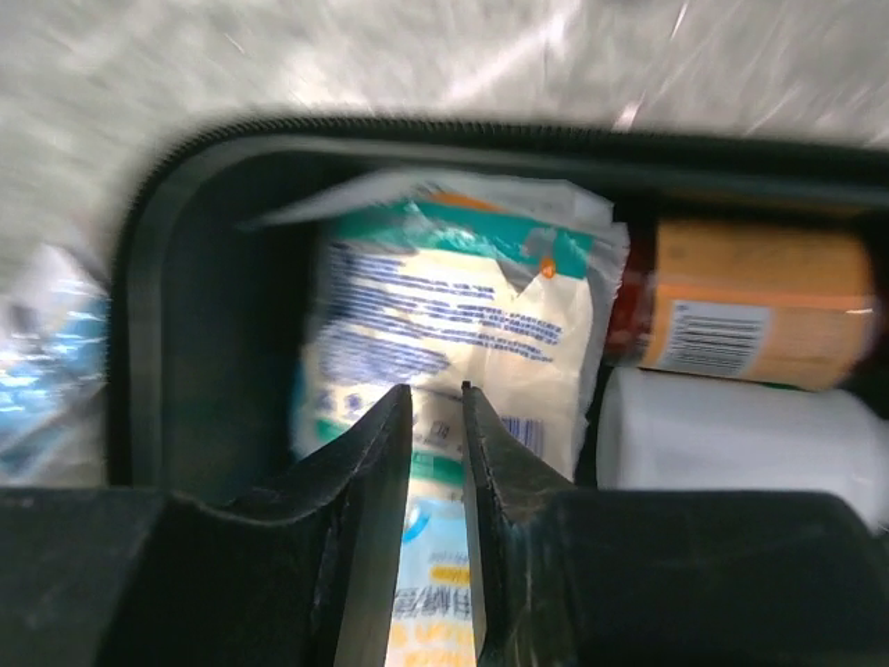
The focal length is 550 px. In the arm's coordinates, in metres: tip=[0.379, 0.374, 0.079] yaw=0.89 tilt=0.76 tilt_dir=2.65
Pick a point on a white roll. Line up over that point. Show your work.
White roll: pixel (723, 439)
Spot straight below the gripper: (444, 388)
Gap right in the picture ≈ 0.075 m
Gap up in the picture ≈ -0.009 m
Picture right, in the arm's axes = (cos(yaw), sin(yaw)) = (cos(0.89), sin(0.89)) = (0.629, 0.777)
Picture up, in the arm's axes = (-sin(yaw), cos(yaw)) = (-0.777, 0.629)
Move = gap right · picture right + gap up · picture up = 0.075 · (0.629, 0.777) + (-0.009) · (-0.777, 0.629) = (0.054, 0.053) m
Target = tip + move = (0.379, 0.374) + (0.054, 0.053) = (0.433, 0.427) m
Length of the move = √(0.054² + 0.053²) = 0.076 m
Already lined up (within 0.02 m)? 0.076 ≥ 0.02, so no
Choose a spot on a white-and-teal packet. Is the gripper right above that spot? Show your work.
White-and-teal packet: pixel (445, 334)
Spot straight below the gripper: (444, 388)
Gap right in the picture ≈ 0.001 m
Gap up in the picture ≈ 0.016 m
Picture right, in the arm's axes = (cos(yaw), sin(yaw)) = (cos(0.89), sin(0.89)) = (0.629, 0.777)
Picture up, in the arm's axes = (-sin(yaw), cos(yaw)) = (-0.777, 0.629)
Move = gap right · picture right + gap up · picture up = 0.001 · (0.629, 0.777) + 0.016 · (-0.777, 0.629) = (-0.012, 0.011) m
Target = tip + move = (0.379, 0.374) + (-0.012, 0.011) = (0.367, 0.385) m
Length of the move = √((-0.012)² + 0.011²) = 0.016 m
Lined up (within 0.02 m)? 0.016 < 0.02, so yes
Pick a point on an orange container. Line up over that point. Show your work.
Orange container: pixel (757, 311)
Spot straight below the gripper: (444, 388)
Gap right in the picture ≈ 0.080 m
Gap up in the picture ≈ 0.025 m
Picture right, in the arm's axes = (cos(yaw), sin(yaw)) = (cos(0.89), sin(0.89)) = (0.629, 0.777)
Picture up, in the arm's axes = (-sin(yaw), cos(yaw)) = (-0.777, 0.629)
Move = gap right · picture right + gap up · picture up = 0.080 · (0.629, 0.777) + 0.025 · (-0.777, 0.629) = (0.031, 0.078) m
Target = tip + move = (0.379, 0.374) + (0.031, 0.078) = (0.410, 0.452) m
Length of the move = √(0.031² + 0.078²) = 0.084 m
Already lined up (within 0.02 m)? 0.084 ≥ 0.02, so no
